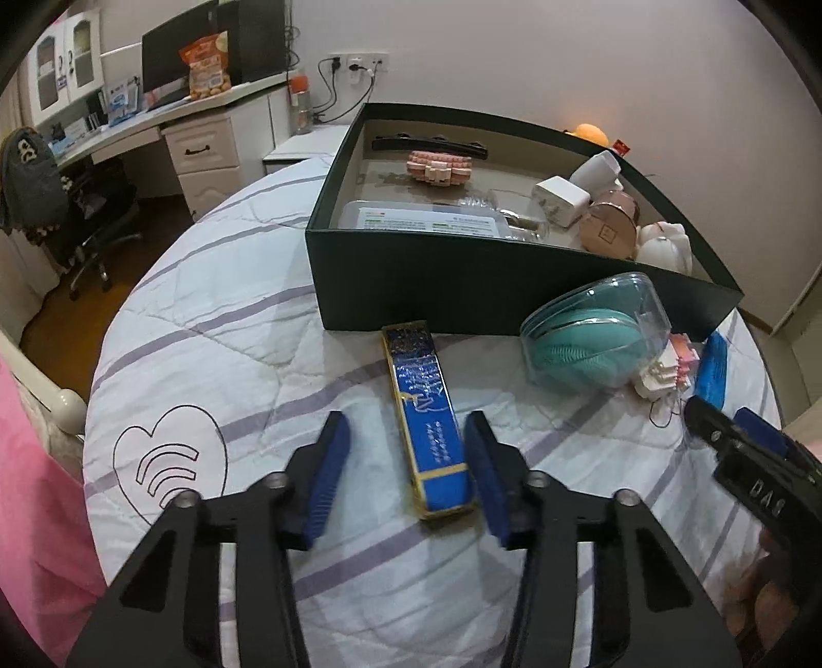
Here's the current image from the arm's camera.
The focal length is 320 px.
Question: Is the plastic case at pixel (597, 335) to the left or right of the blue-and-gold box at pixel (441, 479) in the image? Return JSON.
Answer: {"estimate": "right"}

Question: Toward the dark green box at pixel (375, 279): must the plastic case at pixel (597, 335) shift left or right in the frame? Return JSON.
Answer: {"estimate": "left"}

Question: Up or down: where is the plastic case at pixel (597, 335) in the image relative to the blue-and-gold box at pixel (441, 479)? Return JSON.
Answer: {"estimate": "up"}

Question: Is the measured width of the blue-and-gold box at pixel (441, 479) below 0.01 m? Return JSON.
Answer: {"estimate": false}

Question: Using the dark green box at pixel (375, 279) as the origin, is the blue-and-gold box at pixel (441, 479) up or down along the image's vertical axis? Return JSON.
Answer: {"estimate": "down"}

